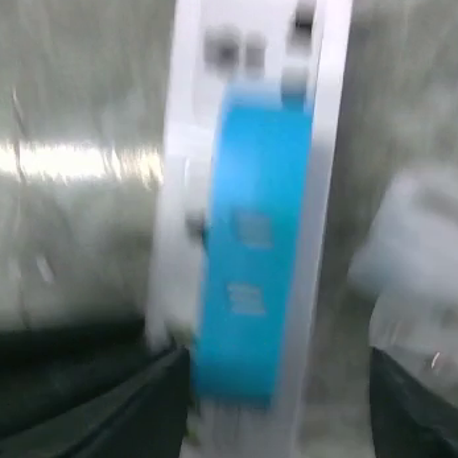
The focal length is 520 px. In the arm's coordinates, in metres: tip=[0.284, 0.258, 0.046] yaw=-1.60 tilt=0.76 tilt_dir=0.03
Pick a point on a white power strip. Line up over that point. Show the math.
White power strip: pixel (239, 34)
Spot straight below the gripper: (276, 363)
Offset right in the picture: about -0.012 m
Offset up in the picture: about 0.094 m
Picture right, in the arm's axes = (cos(yaw), sin(yaw)) = (cos(-1.60), sin(-1.60)) = (-0.029, -1.000)
Picture up, in the arm's axes = (-sin(yaw), cos(yaw)) = (1.000, -0.029)
Move = offset right * picture right + offset up * picture up = -0.012 * (-0.029, -1.000) + 0.094 * (1.000, -0.029) = (0.094, 0.009) m
New position = tip + move = (0.284, 0.258) + (0.094, 0.009) = (0.378, 0.267) m
Length of the move = sqrt(0.094^2 + 0.009^2) = 0.094 m
Lined up already (within 0.02 m)? 0.094 >= 0.02, so no
